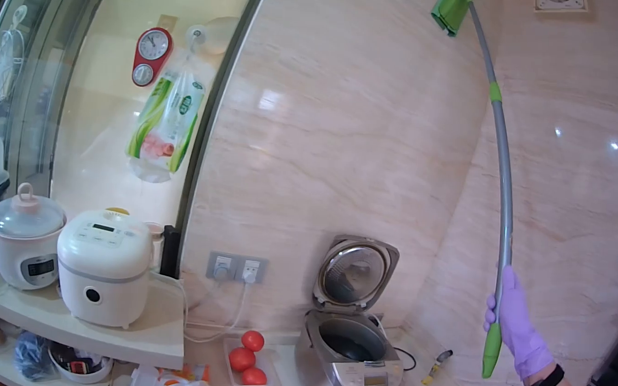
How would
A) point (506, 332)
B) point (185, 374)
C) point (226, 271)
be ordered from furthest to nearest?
point (226, 271) → point (185, 374) → point (506, 332)

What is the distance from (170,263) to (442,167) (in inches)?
38.96

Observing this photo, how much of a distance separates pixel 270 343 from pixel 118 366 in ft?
1.710

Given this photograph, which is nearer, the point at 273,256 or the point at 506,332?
the point at 506,332

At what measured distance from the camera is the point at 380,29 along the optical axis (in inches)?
29.68

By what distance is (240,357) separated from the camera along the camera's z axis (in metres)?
0.713

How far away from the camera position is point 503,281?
1.178ft

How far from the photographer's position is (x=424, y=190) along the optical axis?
98.6 centimetres

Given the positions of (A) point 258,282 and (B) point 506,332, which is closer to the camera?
(B) point 506,332

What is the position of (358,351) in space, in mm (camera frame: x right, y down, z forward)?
(167, 537, 843)

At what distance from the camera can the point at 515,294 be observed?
12.82 inches

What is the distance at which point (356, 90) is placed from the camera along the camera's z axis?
2.557 ft

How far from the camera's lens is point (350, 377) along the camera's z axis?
1.951 ft

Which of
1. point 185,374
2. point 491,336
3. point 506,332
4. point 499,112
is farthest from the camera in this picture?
point 185,374

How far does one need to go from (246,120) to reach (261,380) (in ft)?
2.334

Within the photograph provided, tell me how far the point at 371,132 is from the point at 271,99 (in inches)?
12.59

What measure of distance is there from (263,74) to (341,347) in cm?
89.7

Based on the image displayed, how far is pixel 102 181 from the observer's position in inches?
49.66

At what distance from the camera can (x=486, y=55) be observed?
1.969 ft

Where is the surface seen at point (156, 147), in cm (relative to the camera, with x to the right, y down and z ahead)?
(-37.8, -11.7, 62.3)

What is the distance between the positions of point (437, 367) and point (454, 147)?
33.89 inches

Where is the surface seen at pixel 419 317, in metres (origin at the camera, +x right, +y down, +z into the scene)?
(0.488, 0.551, 1.099)

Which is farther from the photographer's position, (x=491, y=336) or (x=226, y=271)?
(x=226, y=271)
